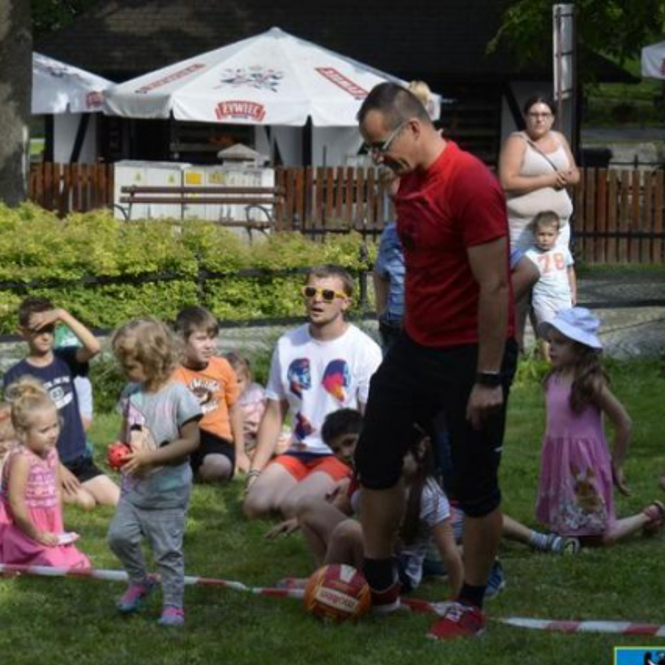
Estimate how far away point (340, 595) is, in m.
7.41
